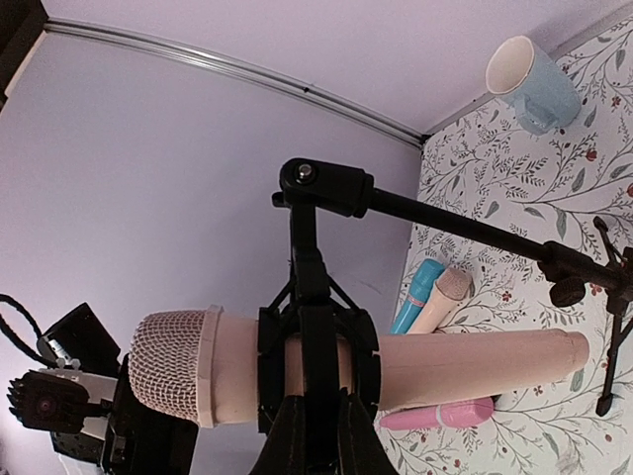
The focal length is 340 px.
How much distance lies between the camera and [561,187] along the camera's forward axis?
12.91 inches

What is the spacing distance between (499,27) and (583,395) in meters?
0.486

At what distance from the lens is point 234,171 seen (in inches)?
24.86

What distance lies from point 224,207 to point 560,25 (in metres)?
0.646

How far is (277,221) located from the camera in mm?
644

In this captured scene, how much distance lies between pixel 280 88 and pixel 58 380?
0.658m

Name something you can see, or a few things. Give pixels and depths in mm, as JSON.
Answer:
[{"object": "microphone", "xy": [465, 369], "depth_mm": 130}, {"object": "blue cup", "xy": [534, 69], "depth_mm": 273}]

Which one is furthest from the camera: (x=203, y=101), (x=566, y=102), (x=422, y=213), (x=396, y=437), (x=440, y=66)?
(x=203, y=101)

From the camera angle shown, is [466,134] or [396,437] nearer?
[396,437]

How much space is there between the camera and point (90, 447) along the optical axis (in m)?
0.234

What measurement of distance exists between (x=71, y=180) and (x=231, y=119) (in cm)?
34.9

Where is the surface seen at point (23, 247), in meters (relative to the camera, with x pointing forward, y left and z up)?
(0.482, 0.574, -0.024)

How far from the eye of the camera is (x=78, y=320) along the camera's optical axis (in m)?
0.239

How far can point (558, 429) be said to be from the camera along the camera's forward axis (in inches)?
9.30

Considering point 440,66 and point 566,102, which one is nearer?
point 566,102

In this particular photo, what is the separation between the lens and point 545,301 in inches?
12.30

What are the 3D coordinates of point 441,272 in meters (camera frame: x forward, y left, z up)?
(0.490, -0.189, -0.057)

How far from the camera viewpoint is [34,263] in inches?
19.18
